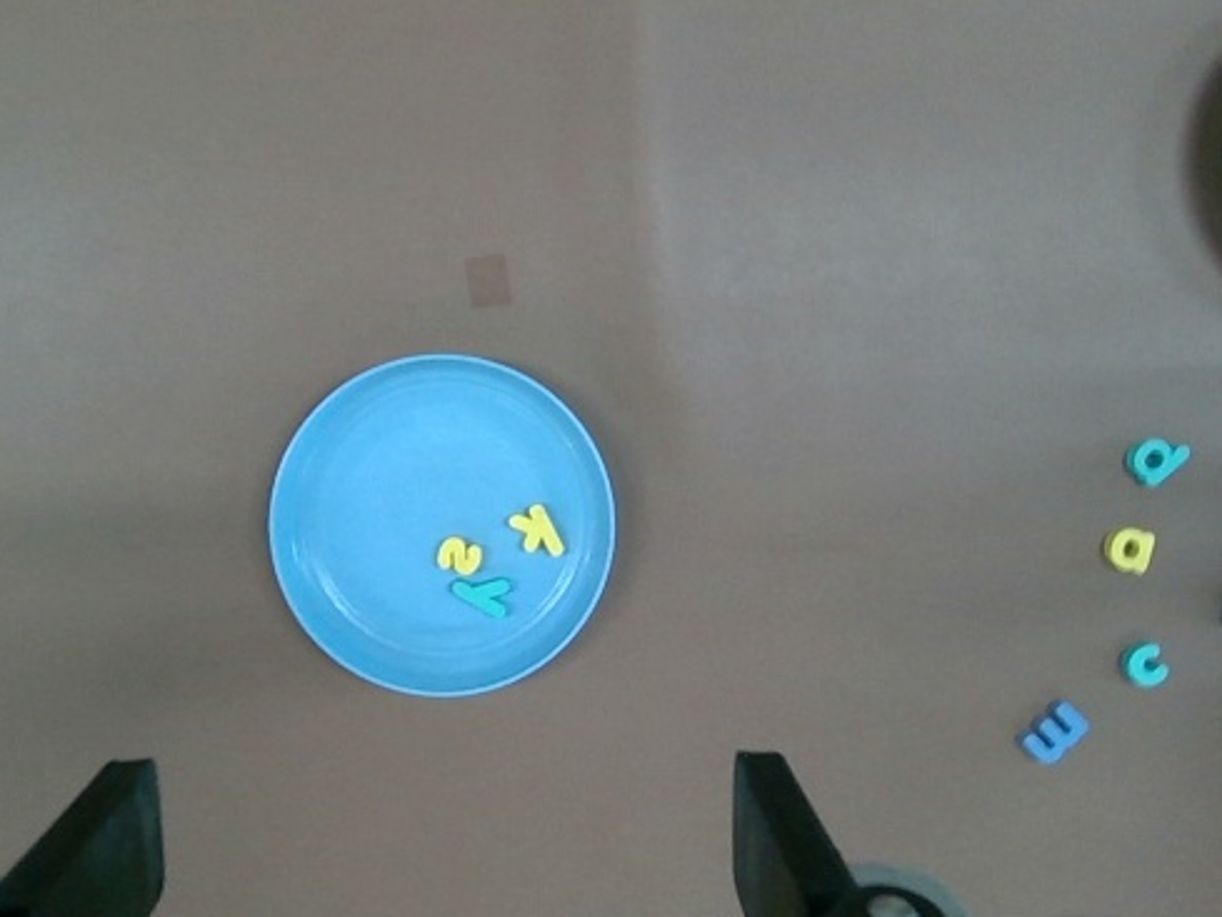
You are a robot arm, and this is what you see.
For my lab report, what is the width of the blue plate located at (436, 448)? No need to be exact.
Approx. 20 centimetres
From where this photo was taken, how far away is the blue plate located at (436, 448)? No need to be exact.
Approx. 57 centimetres
